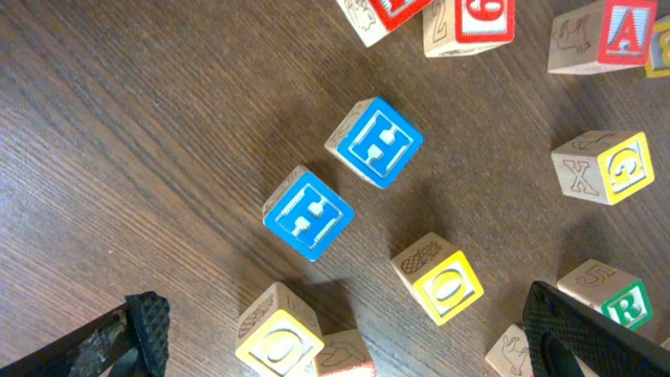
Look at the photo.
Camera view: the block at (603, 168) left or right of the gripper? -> right
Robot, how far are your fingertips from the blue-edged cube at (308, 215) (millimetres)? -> about 59mm
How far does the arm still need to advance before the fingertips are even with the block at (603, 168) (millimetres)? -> about 93mm
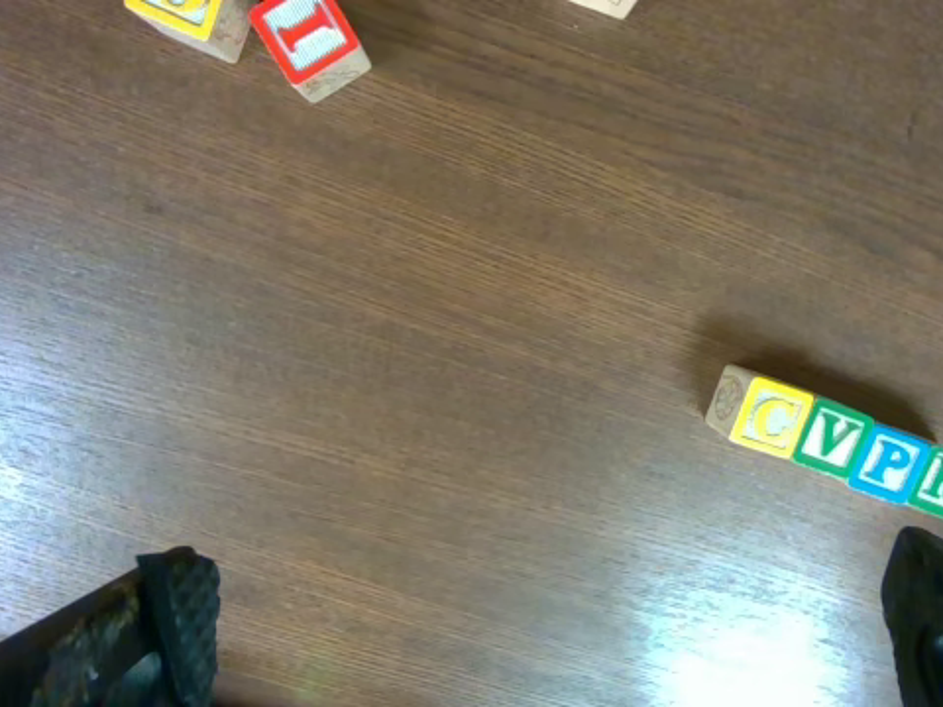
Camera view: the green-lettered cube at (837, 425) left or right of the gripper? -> right
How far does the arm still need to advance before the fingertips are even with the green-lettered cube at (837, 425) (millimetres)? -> about 159mm
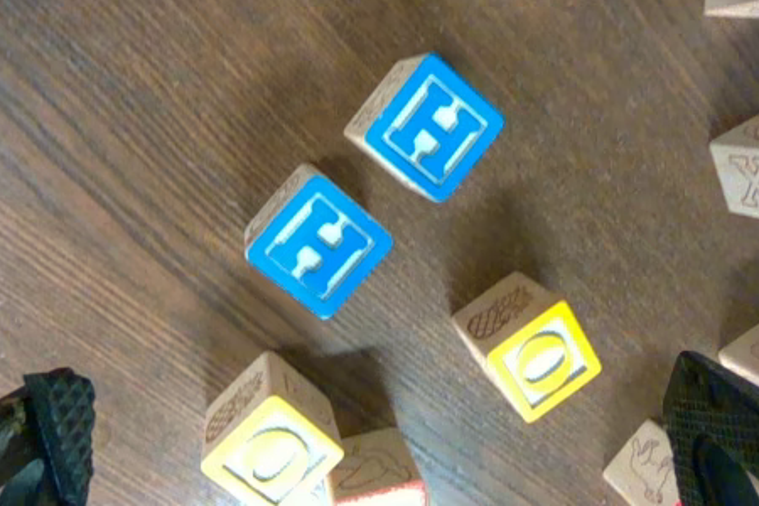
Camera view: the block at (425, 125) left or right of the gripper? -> right
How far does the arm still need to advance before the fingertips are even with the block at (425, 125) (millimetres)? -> about 72mm
